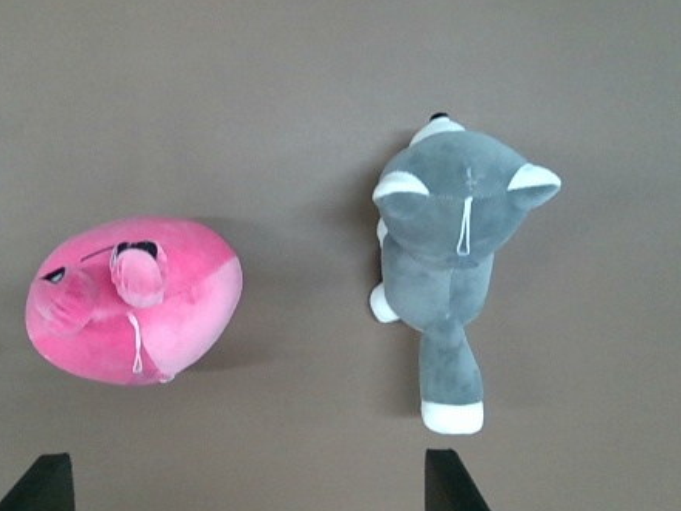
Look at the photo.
Q1. Estimate how far the point at (323, 229) lies from the point at (467, 2) in the physical scene. [m] Return JSON.
A1. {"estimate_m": 0.266}

Q2. I want to know how far the point at (323, 229) is from the camera. [m] Return JSON.
A2. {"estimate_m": 0.605}

Q3. The point at (266, 0) — depth? [m] Return JSON.
A3. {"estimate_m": 0.581}

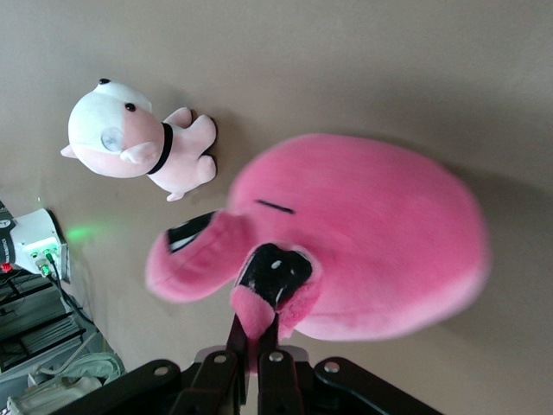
Q4. Estimate how far the point at (2, 251) lies from the point at (91, 32) in the physical scene. [m] Return JSON.
A4. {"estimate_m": 0.660}

Q5. I want to know how far the point at (113, 40) is from the camera. [m] Return JSON.
A5. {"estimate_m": 0.584}

Q6. The point at (2, 251) — depth? [m] Return JSON.
A6. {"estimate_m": 0.901}

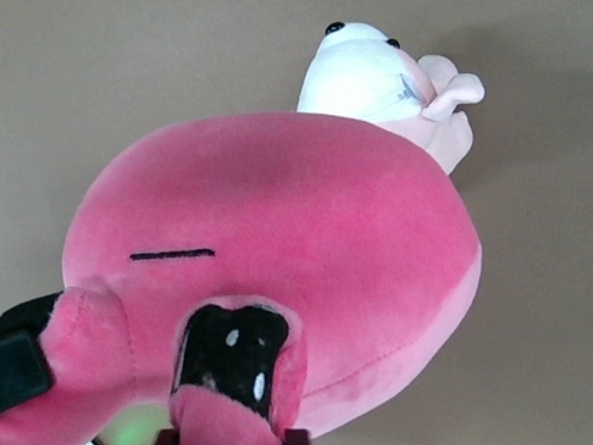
Q7. Estimate how far the point at (418, 159) lies from the point at (51, 143) in the physical scene. [m] Return JSON.
A7. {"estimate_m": 0.644}

Q8. I want to know how far the point at (534, 401) is from the camera. [m] Return JSON.
A8. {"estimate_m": 0.566}

Q9. The point at (137, 23) — depth? [m] Return JSON.
A9. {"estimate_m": 0.625}

